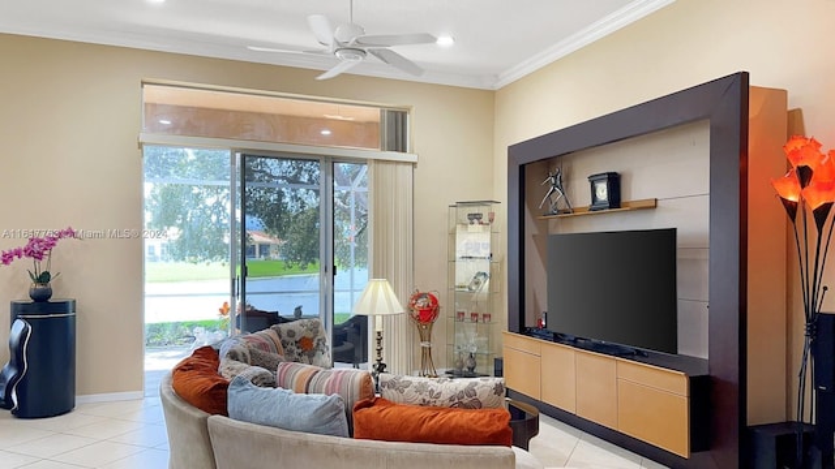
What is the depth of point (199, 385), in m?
2.54
